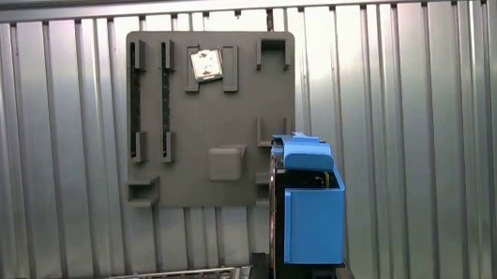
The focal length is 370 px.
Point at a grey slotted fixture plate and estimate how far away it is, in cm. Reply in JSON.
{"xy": [200, 135], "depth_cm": 45.8}
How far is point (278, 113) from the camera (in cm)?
46.3
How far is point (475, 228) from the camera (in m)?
0.48
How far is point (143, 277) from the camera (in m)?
0.45
